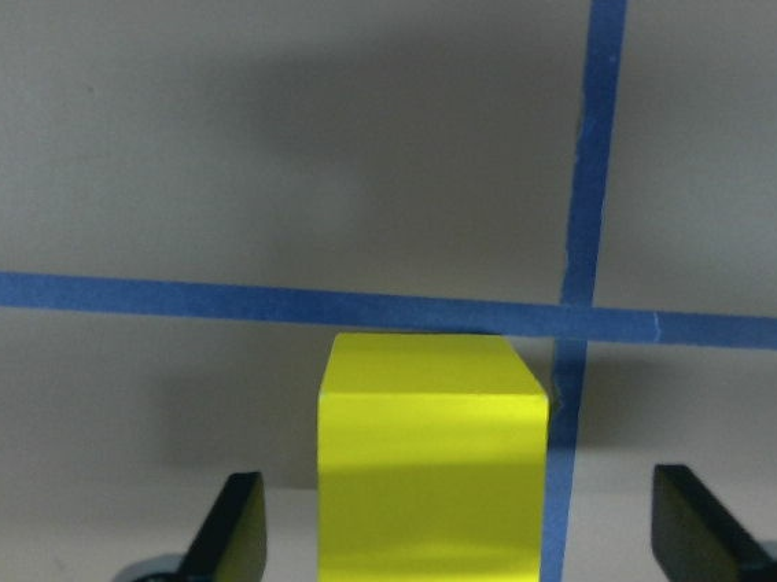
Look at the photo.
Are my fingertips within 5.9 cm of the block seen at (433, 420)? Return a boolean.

true

